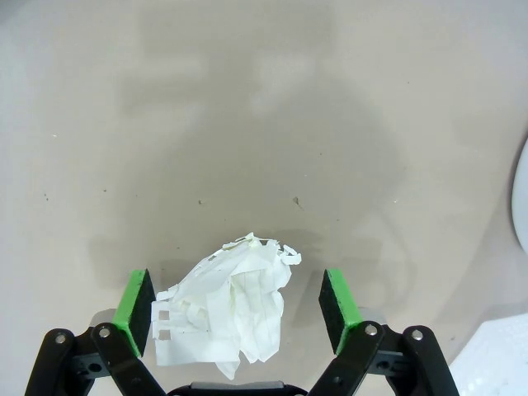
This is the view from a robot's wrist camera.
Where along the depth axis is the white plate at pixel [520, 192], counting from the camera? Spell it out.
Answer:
Five inches
